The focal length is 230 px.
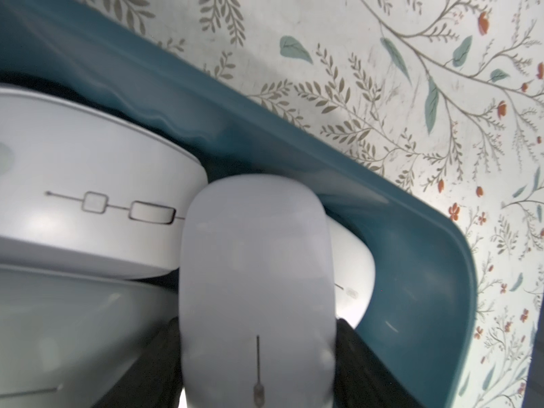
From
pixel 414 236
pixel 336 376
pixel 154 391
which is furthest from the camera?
pixel 414 236

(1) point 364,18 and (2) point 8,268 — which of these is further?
(1) point 364,18

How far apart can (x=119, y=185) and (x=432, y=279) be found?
15.1 centimetres

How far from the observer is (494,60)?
0.208 metres

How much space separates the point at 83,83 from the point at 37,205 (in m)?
0.039

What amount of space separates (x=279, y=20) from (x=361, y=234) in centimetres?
12.3

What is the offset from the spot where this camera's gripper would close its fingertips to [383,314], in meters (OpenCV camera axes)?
(0.073, 0.015, 0.051)

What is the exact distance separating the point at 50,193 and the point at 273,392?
9.3 centimetres

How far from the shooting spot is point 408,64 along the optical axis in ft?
0.553

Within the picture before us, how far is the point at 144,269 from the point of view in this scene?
0.088 metres

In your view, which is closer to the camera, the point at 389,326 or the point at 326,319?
the point at 326,319

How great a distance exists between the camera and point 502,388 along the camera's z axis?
0.951 feet

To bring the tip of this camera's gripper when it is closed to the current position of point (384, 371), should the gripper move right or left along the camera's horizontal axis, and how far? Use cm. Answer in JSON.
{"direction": "right", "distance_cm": 3.6}

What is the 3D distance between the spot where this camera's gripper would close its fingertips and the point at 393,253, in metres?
0.086

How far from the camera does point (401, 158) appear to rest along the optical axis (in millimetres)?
176

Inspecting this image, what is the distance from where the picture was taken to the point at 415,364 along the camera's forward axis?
12.9 cm

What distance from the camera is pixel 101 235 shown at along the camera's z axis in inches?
3.08

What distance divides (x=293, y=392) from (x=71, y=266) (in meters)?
0.086

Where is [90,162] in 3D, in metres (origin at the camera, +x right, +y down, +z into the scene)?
(-0.062, -0.013, 0.075)

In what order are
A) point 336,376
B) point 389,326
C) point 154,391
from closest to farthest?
point 154,391
point 336,376
point 389,326

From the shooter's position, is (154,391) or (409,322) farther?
(409,322)

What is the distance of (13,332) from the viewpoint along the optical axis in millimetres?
58

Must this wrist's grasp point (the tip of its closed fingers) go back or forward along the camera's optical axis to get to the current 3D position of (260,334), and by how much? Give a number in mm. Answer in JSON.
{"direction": "back", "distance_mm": 20}

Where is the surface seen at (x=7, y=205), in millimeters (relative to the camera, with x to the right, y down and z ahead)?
(-80, 0, 65)

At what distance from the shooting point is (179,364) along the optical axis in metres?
0.079

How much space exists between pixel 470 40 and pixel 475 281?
18.9cm

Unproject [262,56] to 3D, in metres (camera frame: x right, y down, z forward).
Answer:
(-0.005, -0.076, 0.124)
